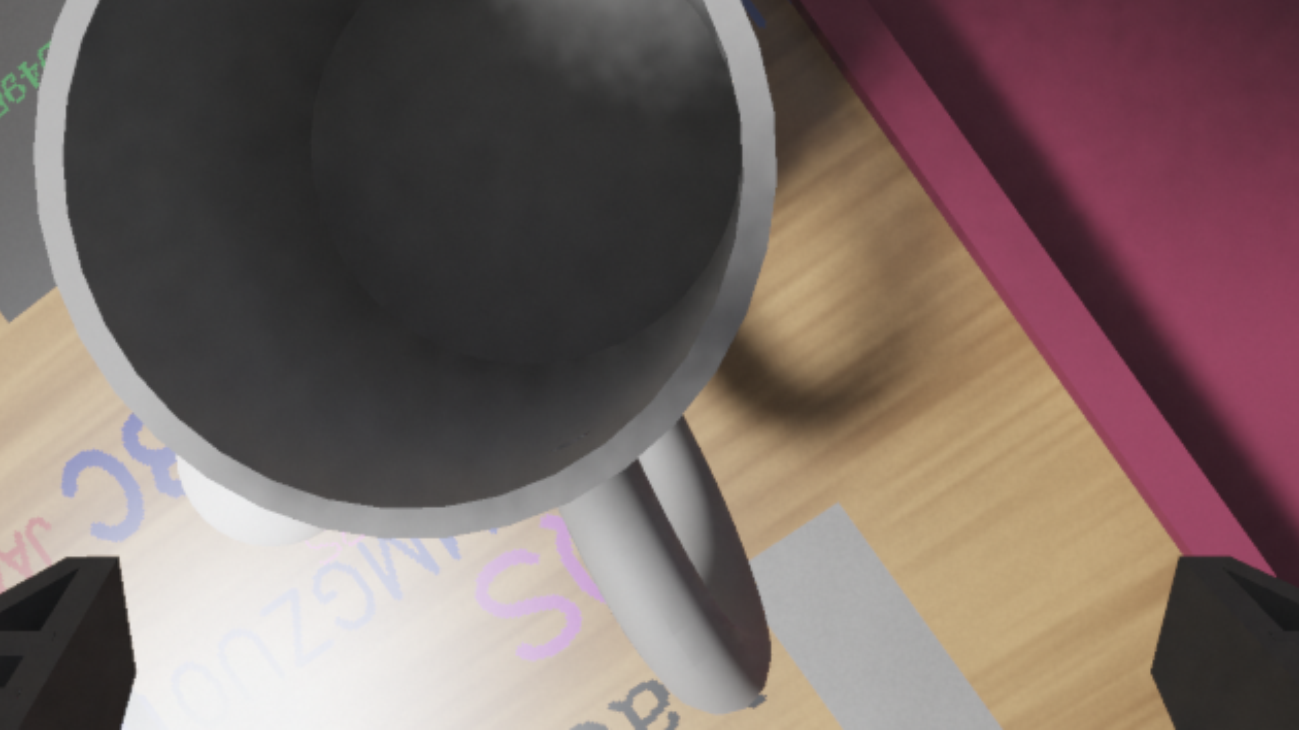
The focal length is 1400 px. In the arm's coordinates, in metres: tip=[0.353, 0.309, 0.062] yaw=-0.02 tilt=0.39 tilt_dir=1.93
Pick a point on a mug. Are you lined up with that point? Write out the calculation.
Mug: pixel (425, 188)
Going straight down, the gripper lands at: (665, 520)
Gap right in the image ≈ -0.041 m
Gap up in the image ≈ 0.031 m
Image right, in the arm's axes = (cos(yaw), sin(yaw)) = (cos(-0.02), sin(-0.02)) = (1.000, -0.020)
Image up, in the arm's axes = (-sin(yaw), cos(yaw)) = (0.020, 1.000)
Move = gap right × image right + gap up × image up = -0.041 × (1.000, -0.020) + 0.031 × (0.020, 1.000) = (-0.040, 0.032) m
New position = tip + move = (0.353, 0.309) + (-0.040, 0.032) = (0.313, 0.341) m
Length of the move = √((-0.040)² + 0.032²) = 0.051 m
Lined up (within 0.02 m)? 0.051 ≥ 0.02, so no
